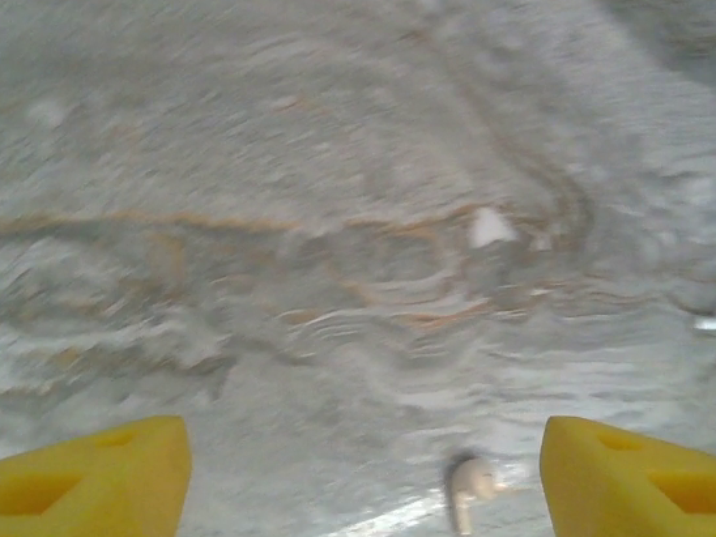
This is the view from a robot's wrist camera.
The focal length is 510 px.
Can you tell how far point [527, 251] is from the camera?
234 mm
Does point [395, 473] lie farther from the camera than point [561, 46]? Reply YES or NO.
NO
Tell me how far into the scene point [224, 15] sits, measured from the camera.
197 mm
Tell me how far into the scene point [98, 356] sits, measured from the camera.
178 mm
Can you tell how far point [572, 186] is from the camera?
244 mm
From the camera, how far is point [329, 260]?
205 mm
